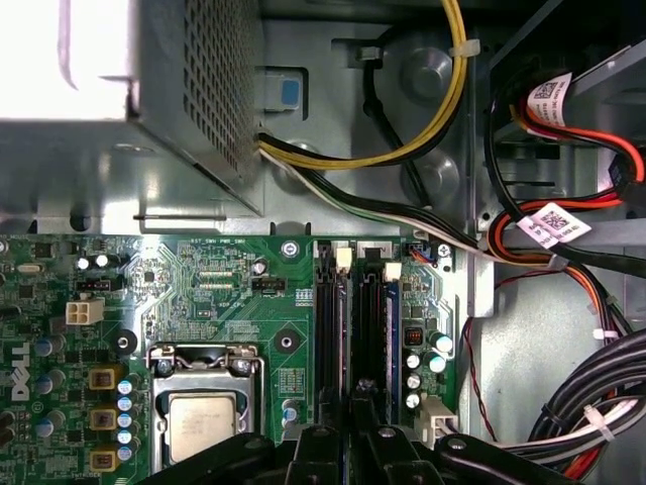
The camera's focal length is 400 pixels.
### How far is point (523, 214) to the processor socket located at (199, 409)?
[A] 156 millimetres
[B] 87 millimetres
A

### How far is point (332, 161) to point (129, 426)?
[A] 148 millimetres
[B] 1549 millimetres
[C] 708 millimetres
[D] 324 millimetres
A

### How far is point (103, 234) to point (78, 468)?
[A] 108 millimetres
[B] 35 millimetres
[C] 62 millimetres
A

### How far is point (233, 94) to point (618, 394)?
[A] 81 millimetres
[B] 40 millimetres
[C] 163 millimetres
C

### Which one is deeper in the image, the processor socket located at (199, 409) or point (618, 394)?
[A] point (618, 394)
[B] the processor socket located at (199, 409)
B

